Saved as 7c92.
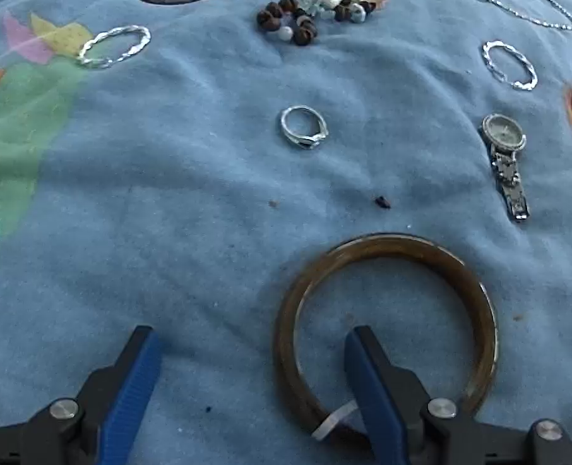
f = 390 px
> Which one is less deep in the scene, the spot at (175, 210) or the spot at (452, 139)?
the spot at (175, 210)
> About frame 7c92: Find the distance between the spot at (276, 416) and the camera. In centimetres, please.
10 centimetres
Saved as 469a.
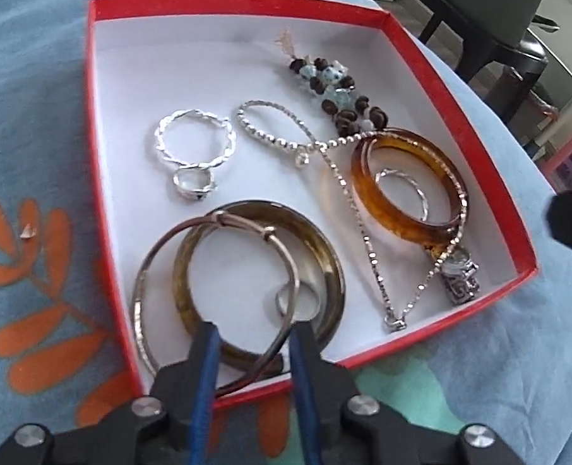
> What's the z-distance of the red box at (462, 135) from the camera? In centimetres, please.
22 centimetres
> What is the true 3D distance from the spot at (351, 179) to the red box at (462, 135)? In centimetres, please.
8 centimetres
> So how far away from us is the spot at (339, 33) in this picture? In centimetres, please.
25 centimetres
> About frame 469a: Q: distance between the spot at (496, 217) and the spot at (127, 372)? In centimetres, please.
21 centimetres
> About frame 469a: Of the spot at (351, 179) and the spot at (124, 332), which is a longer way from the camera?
the spot at (351, 179)
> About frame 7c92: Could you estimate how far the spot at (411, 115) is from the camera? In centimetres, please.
16 centimetres
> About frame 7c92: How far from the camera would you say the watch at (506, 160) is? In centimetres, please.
16 centimetres
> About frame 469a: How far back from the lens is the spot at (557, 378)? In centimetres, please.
18 centimetres
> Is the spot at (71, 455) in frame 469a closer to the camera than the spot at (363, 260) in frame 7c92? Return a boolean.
true
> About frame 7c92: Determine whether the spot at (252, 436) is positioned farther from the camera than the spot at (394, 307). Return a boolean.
false
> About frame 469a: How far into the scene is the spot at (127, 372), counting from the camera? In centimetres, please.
13 centimetres
